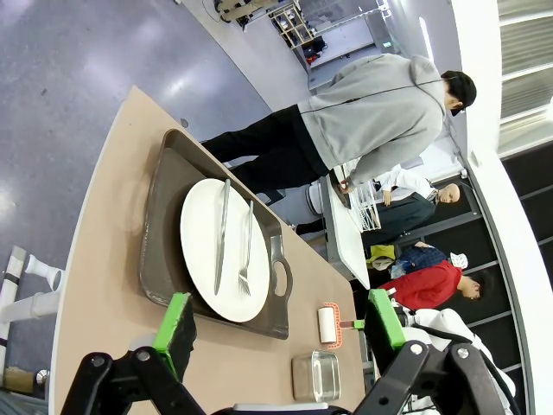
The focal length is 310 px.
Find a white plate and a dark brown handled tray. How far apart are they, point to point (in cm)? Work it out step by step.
White plate: at (202, 207), depth: about 51.2 cm
Dark brown handled tray: at (183, 164), depth: about 52.3 cm
Difference in the image plane: about 8.3 cm
Depth difference = 52.3 - 51.2 = 1.1 cm
Straight-line distance = sqrt(difference in the image plane^2 + depth difference^2) = sqrt(8.3^2 + 1.1^2) = 8.4 cm
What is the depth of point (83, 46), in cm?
128.3
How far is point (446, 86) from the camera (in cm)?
110.8
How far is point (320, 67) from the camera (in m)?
5.225
